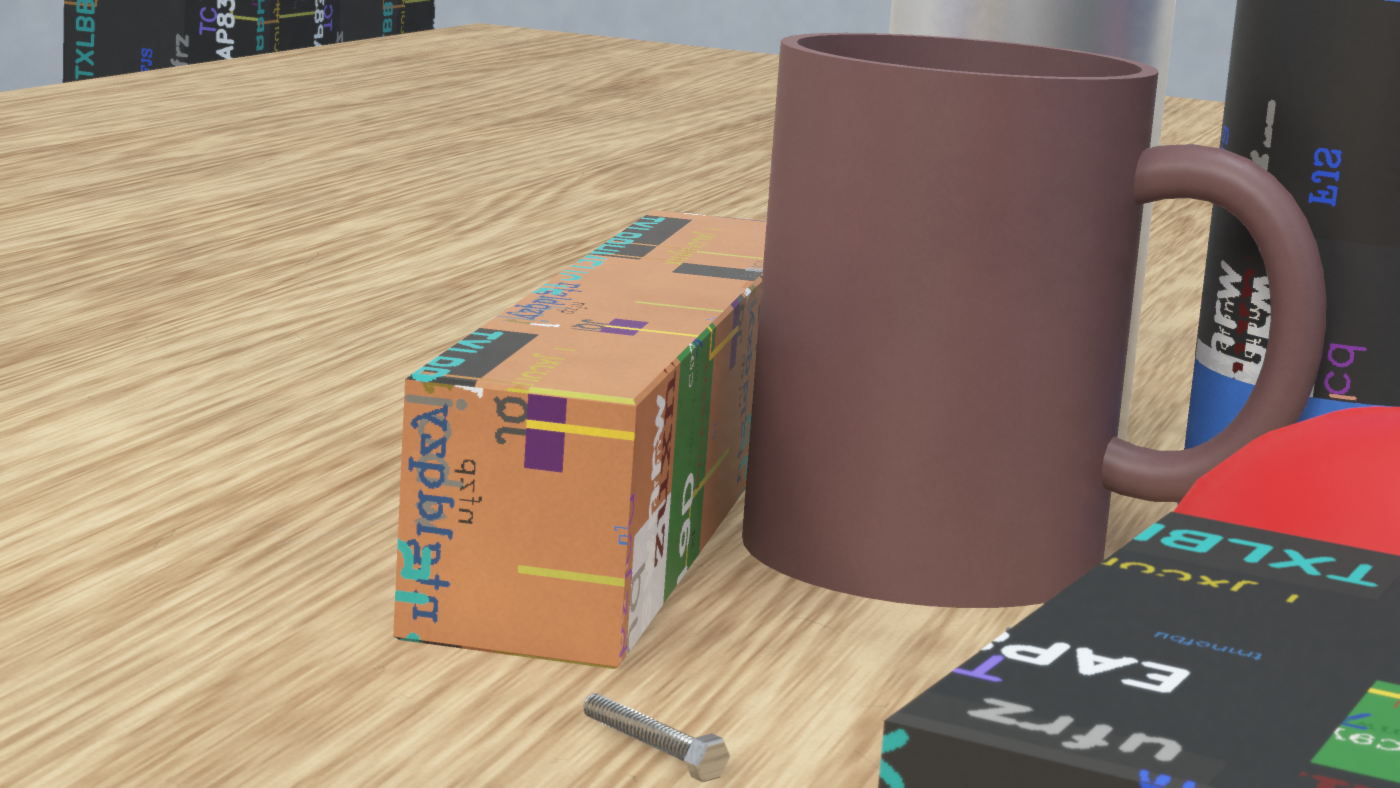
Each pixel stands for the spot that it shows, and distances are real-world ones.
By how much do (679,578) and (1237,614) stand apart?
0.213m

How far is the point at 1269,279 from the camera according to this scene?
46.7cm

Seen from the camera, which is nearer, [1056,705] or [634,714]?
[1056,705]

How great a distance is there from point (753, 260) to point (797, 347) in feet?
0.245

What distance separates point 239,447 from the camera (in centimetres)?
54.5

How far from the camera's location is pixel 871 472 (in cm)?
46.8

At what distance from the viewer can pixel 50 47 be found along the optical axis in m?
4.359

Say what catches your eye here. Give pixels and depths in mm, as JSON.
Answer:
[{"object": "box", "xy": [581, 446], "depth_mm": 417}]

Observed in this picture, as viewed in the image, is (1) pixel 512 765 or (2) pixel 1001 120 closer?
(1) pixel 512 765

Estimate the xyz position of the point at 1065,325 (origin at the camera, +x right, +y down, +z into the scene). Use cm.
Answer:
(6.7, -1.2, 46.4)

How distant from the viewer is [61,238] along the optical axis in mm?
761

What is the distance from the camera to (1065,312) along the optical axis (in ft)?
1.521

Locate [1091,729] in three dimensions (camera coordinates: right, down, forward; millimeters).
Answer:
(35, 30, 231)

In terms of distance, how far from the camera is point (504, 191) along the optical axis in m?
0.907

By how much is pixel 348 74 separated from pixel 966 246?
80.0 cm

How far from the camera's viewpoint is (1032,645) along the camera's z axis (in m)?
0.253

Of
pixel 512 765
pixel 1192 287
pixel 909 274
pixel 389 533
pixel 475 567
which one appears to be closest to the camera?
pixel 512 765

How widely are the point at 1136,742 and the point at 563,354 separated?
228 mm
